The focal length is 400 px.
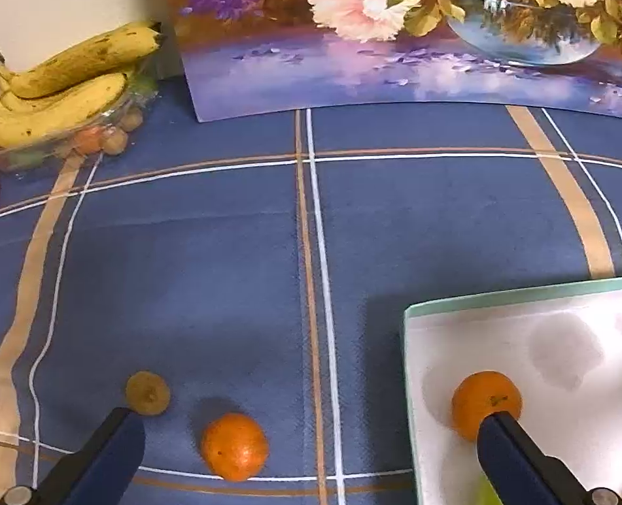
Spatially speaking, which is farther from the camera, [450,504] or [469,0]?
[469,0]

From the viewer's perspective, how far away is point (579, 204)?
0.269m

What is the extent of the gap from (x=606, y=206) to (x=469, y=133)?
135 millimetres

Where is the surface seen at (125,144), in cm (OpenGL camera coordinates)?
(-17.0, 10.4, -33.4)

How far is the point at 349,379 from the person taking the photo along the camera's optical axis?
21.9 cm

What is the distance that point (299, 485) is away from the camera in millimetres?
189

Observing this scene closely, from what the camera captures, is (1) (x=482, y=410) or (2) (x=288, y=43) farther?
(2) (x=288, y=43)

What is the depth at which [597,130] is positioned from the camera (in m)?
0.326

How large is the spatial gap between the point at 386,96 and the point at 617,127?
26.7 centimetres

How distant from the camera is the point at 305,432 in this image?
0.672ft

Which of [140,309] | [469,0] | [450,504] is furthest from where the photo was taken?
[469,0]

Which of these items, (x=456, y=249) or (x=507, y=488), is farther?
(x=456, y=249)

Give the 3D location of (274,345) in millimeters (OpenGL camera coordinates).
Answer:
(-22, -55, -232)

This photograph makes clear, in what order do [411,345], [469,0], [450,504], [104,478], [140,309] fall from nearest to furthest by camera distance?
[104,478] → [450,504] → [411,345] → [140,309] → [469,0]

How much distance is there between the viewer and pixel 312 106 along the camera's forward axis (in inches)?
13.60

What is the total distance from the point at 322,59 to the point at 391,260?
0.607 ft

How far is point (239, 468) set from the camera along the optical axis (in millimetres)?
177

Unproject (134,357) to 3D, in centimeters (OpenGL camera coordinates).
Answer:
(-11.3, -6.5, -23.2)

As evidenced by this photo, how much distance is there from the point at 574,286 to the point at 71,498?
0.865ft

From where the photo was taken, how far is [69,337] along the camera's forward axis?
0.241 meters

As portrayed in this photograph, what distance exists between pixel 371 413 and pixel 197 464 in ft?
0.337

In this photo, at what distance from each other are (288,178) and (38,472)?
27.8cm

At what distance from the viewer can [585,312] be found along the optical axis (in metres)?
0.225
